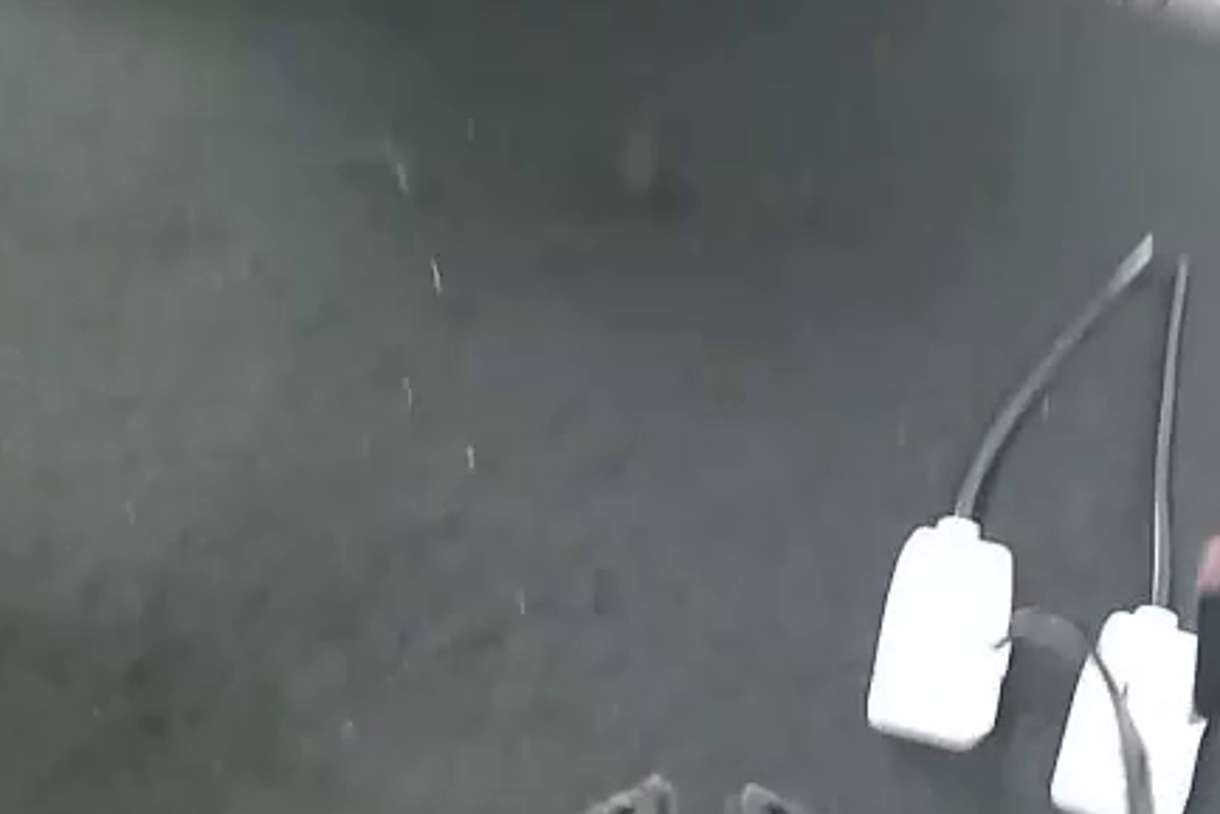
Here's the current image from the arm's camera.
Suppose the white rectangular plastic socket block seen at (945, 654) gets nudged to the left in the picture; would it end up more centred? Yes
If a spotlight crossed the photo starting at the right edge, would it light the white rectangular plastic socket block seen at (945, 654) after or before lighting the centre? Before
